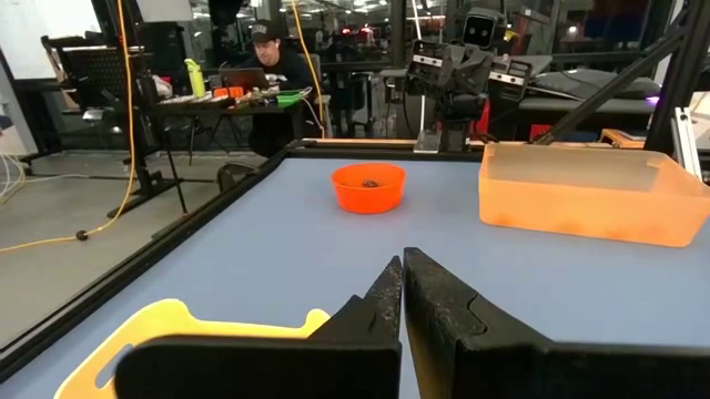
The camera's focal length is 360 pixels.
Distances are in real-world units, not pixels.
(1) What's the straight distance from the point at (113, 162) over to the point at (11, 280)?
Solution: My estimate is 2.04 meters.
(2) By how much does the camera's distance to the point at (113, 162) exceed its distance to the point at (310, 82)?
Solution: 1.11 meters, approximately.
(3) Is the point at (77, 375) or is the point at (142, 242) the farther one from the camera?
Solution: The point at (142, 242) sits farther back.
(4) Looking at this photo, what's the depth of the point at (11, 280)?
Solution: I'd say 1.89 meters.
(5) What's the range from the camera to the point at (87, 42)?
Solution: 2.00 meters from the camera.
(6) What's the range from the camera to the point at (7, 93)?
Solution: Around 3.41 meters.
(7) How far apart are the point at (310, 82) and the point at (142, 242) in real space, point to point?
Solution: Roughly 1.51 meters.
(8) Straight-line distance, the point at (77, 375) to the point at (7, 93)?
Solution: Roughly 4.66 meters.
